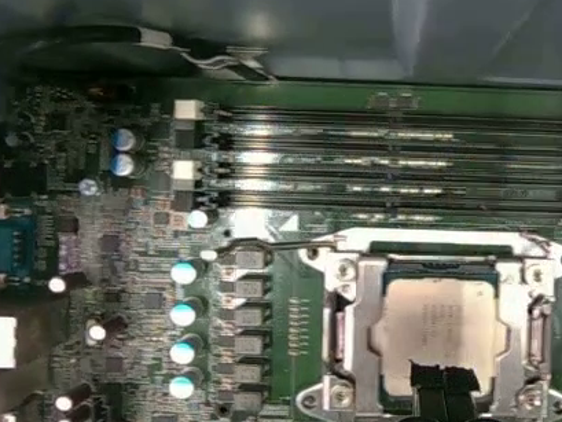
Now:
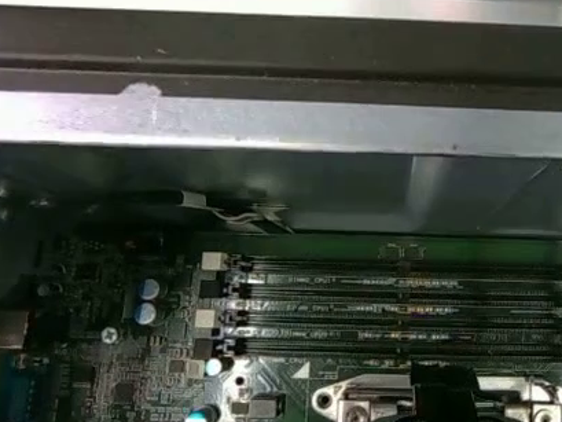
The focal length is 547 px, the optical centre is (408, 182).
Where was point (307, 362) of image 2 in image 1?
[294, 214]
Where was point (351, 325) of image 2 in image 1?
[339, 178]
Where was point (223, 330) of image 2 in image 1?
[205, 182]
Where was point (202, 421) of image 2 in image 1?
[191, 271]
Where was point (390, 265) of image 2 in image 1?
[380, 116]
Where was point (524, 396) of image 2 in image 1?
[516, 251]
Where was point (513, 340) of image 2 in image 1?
[508, 195]
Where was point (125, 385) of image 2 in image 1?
[111, 236]
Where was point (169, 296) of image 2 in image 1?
[147, 147]
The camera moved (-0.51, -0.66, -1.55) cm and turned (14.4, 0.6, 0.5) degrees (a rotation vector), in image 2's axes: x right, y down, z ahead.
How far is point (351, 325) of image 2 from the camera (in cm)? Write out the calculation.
Same point in image 1: (339, 178)
Lens distortion: small
With the camera's turn undone = (339, 178) rotated by (-14.4, -0.6, -0.5) degrees = (332, 319)
Disparity in x = 332 - 351 = -19 px
Pixels from centre = 332 - 408 = -76 px
Depth = (focal length · move right - pixels from centre · move ahead) / disparity = (547 · (-0.51) - (-76) · (-1.55)) / (-19) = (-278.97 - 117.8) / (-19) = -396.77 / (-19) = 20.9 cm
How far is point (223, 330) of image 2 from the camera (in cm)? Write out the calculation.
Same point in image 1: (205, 182)
Lens distortion: small
With the camera's turn undone = (205, 182) rotated by (-14.4, -0.6, -0.5) degrees = (192, 325)
Disparity in x = 192 - 223 = -31 px
Pixels from centre = 192 - 408 = -216 px
Depth = (focal length · move right - pixels from centre · move ahead) / disparity = (547 · (-0.51) - (-216) · (-1.55)) / (-31) = (-278.97 - 334.8) / (-31) = -613.77 / (-31) = 19.8 cm
